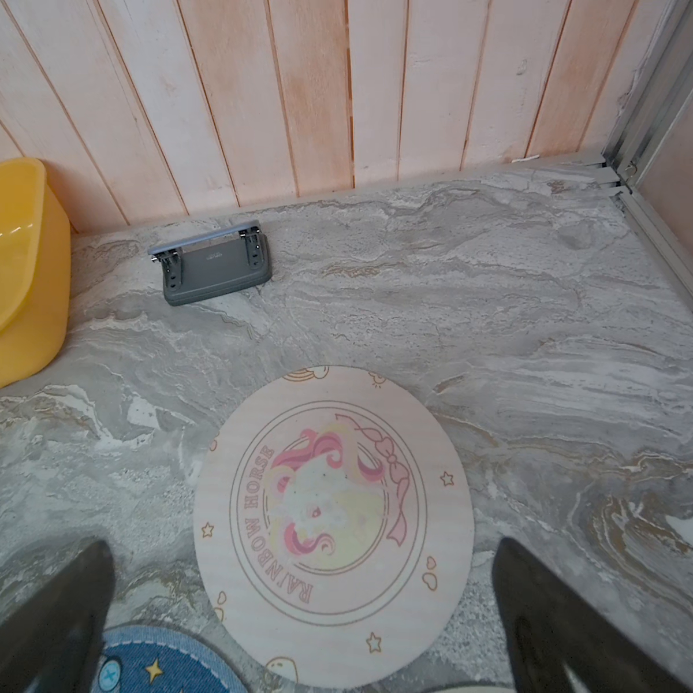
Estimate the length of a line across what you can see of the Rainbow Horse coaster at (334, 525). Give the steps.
True size ~ 17.7 cm
Opposite edges: (196, 546), (470, 507)
Apparent size = sqrt((470 - 196)**2 + (546 - 507)**2) = 277 px
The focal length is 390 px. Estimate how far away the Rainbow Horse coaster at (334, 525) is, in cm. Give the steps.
Depth = focal length * true size / apparent size = 390 * 17.7 / 277 = 24.9 cm
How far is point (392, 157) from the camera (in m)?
0.40
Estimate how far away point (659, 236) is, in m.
0.34
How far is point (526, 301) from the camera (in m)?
0.31
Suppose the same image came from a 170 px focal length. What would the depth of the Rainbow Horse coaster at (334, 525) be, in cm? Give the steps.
Depth = focal length * true size / apparent size = 170 * 17.7 / 277 = 10.9 cm
